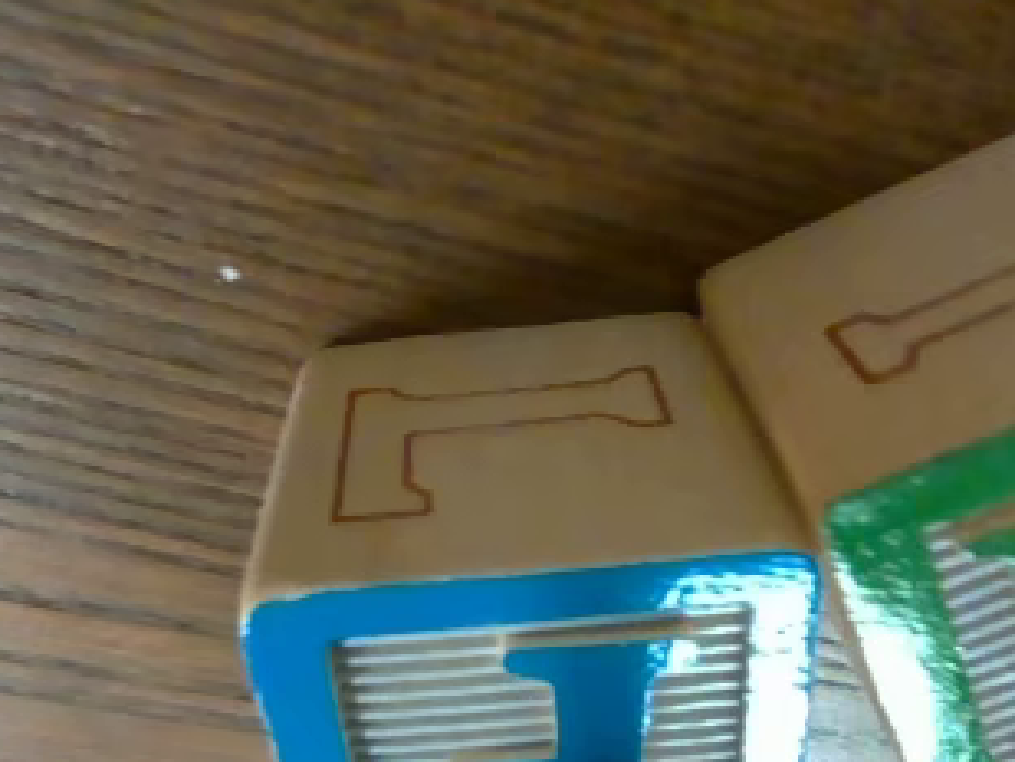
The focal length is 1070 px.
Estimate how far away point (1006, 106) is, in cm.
7.0
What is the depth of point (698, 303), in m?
0.077
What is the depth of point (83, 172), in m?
0.071
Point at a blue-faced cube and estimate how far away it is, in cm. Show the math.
Pixel: (530, 599)
Edge pixels: (248, 661), (817, 607)
Span in pixels = √((817 - 248)² + (661 - 607)²) = 572 px
True span ≈ 2.9 cm
Depth = focal length · true span / span in pixels = 1070 · 2.9 / 572 = 5.4 cm
